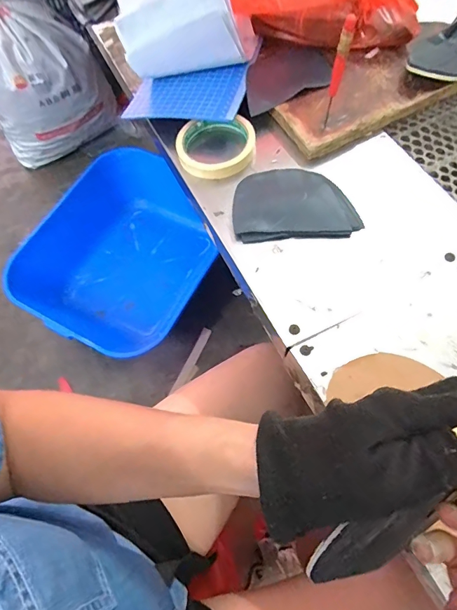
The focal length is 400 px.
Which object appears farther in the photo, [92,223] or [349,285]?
[92,223]

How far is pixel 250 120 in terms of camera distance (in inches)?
18.86

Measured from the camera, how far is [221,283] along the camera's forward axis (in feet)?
3.50

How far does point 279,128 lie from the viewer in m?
0.48

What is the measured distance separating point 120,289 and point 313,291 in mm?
950

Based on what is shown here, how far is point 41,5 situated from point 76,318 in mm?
937

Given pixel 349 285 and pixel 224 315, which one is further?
pixel 224 315

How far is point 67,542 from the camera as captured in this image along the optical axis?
0.743 feet

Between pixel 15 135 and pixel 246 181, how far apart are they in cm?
129.8

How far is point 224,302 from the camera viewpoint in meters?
1.12

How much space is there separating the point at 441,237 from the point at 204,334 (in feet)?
2.72

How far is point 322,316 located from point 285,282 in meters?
0.05

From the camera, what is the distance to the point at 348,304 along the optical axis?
0.38m

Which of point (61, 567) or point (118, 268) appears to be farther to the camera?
point (118, 268)

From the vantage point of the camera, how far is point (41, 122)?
1.32 metres

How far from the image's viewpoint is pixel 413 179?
0.45 meters

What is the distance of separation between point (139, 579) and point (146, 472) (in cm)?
10.6

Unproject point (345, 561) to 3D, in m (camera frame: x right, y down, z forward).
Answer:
(0.069, 0.151, 0.233)

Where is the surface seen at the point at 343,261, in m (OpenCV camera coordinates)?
(0.117, -0.044, 0.400)

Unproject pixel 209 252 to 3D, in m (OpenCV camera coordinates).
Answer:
(-0.062, -0.169, 1.264)

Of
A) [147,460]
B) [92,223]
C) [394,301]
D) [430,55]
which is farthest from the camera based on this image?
[92,223]

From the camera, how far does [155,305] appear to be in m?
1.23

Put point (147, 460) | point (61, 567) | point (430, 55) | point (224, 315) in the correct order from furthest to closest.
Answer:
point (224, 315) > point (430, 55) > point (147, 460) > point (61, 567)
